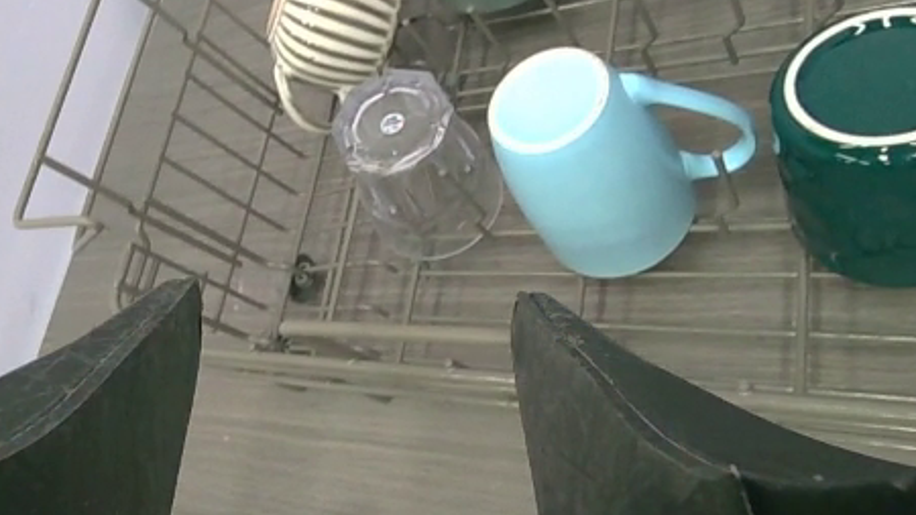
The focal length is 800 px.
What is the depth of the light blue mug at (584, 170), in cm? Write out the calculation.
Actual size ≈ 8.7 cm
Endpoints: (536, 228), (659, 81)
Apparent size = √((659 − 536)² + (228 − 81)²) = 192 px
Depth = focal length × actual size / apparent size = 800 × 8.7 / 192 = 36.2 cm
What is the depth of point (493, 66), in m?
0.54
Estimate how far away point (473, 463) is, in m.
0.46
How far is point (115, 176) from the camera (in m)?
0.79
